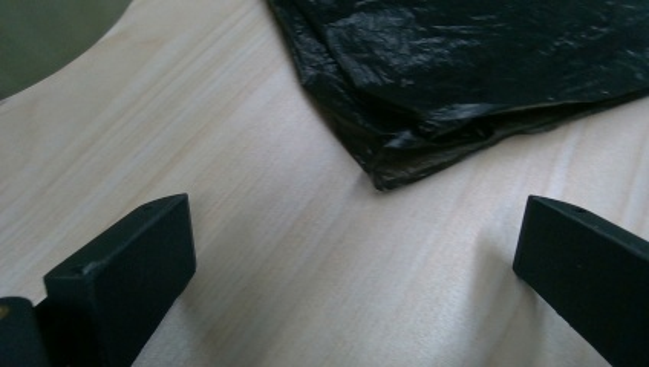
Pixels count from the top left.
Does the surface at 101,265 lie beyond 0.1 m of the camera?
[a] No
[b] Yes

a

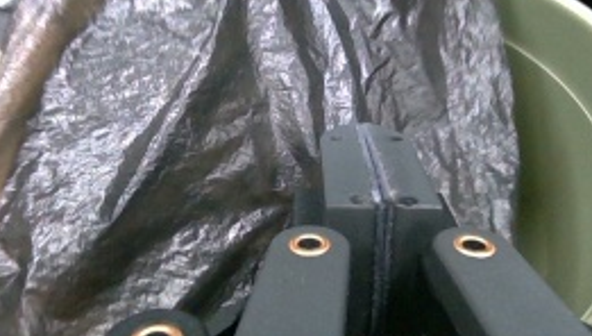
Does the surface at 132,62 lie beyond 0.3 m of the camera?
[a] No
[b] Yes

a

